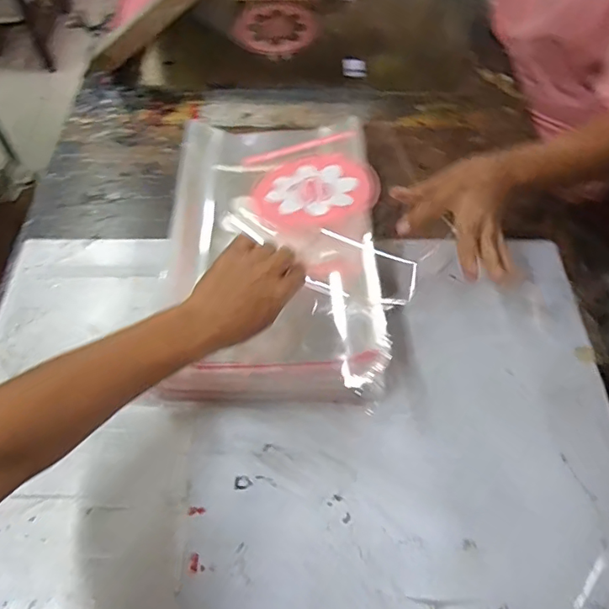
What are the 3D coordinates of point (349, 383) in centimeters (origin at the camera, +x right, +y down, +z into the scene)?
(4.7, 8.3, 56.9)

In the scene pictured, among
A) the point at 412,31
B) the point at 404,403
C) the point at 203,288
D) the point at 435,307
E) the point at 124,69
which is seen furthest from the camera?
the point at 412,31

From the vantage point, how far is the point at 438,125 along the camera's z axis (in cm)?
81.6

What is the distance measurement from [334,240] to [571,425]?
32.3cm

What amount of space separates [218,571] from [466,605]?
0.742 ft

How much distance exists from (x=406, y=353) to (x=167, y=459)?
283 millimetres

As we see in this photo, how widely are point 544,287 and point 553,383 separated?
13.0cm

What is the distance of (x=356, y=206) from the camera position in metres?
0.631

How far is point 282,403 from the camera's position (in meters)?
0.573

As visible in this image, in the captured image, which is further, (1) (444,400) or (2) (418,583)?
(1) (444,400)

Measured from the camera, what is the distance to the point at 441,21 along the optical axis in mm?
1153

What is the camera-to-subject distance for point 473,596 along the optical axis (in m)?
0.496

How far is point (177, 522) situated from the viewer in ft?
1.707

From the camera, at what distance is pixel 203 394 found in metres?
0.560

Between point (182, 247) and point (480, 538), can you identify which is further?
point (182, 247)

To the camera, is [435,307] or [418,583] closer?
[418,583]

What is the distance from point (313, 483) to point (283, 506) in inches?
1.48

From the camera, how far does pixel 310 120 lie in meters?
0.816

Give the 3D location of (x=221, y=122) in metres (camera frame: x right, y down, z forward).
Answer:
(-0.134, -0.294, 0.816)

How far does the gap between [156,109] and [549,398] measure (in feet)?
2.342

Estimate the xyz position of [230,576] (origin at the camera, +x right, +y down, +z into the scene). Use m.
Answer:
(-0.070, 0.252, 0.499)

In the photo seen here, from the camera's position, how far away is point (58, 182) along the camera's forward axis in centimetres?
75.5

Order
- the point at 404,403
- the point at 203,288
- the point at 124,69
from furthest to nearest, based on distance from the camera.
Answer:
the point at 124,69 → the point at 404,403 → the point at 203,288
